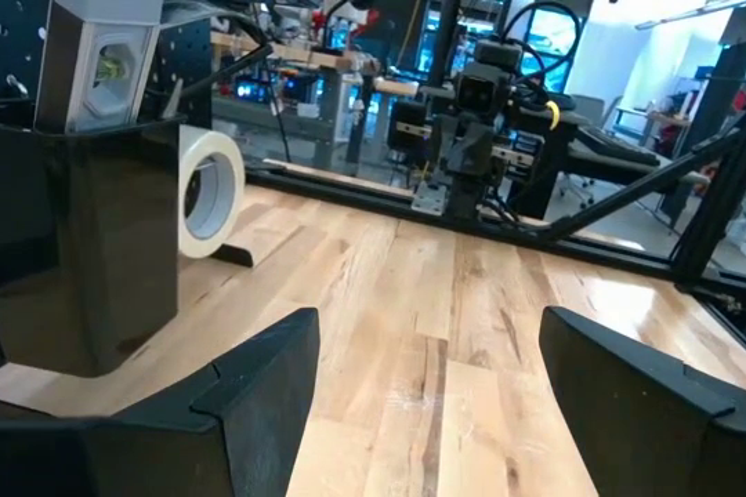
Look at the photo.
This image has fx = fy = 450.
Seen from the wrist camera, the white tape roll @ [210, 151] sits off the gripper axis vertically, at 7 mm up.
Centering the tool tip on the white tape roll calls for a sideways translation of 166 mm left.
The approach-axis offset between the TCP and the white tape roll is 294 mm.
